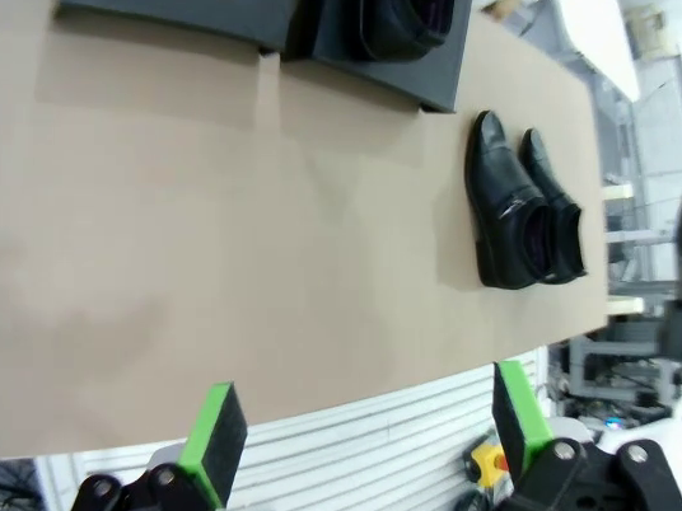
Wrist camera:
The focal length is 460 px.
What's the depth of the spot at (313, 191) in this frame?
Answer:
Maybe 49.4 cm.
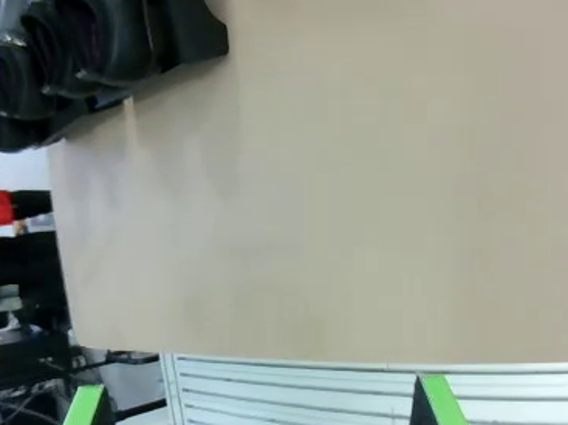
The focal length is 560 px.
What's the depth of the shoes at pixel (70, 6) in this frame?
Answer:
Maybe 56.7 cm.
